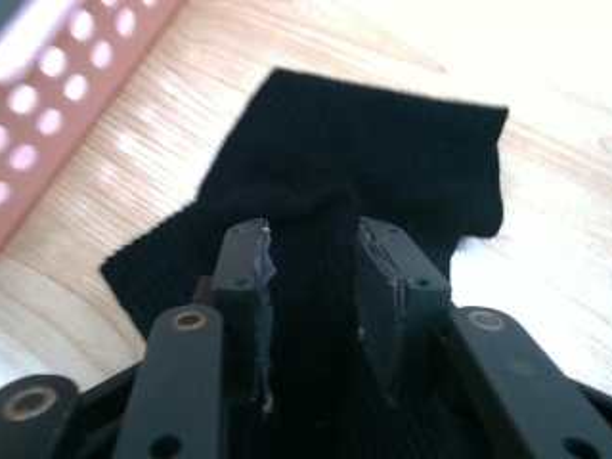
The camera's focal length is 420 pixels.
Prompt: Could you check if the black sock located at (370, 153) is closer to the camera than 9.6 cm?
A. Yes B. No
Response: B.

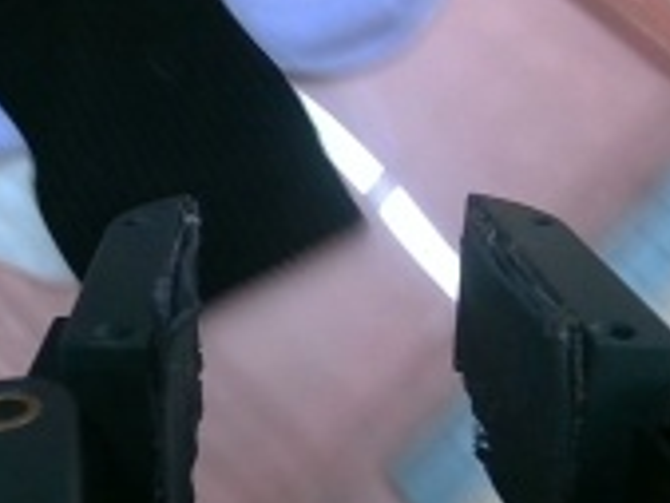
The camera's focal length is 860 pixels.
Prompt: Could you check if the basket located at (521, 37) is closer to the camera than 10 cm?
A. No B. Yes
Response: A.

